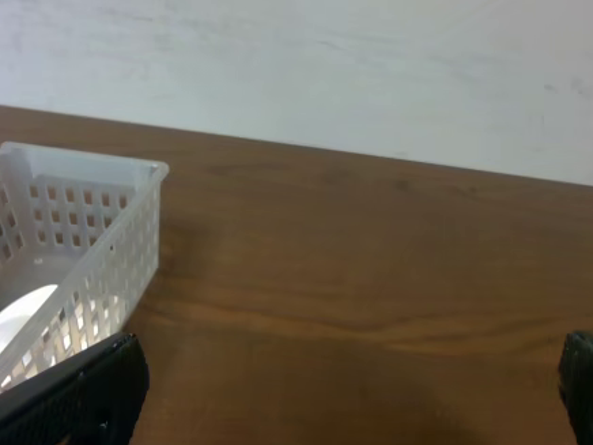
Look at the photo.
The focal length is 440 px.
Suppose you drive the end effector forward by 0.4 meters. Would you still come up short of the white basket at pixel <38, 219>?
No

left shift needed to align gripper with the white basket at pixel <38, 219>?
Yes

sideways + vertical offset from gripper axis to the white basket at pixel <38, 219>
0.240 meters to the left and 0.081 meters down

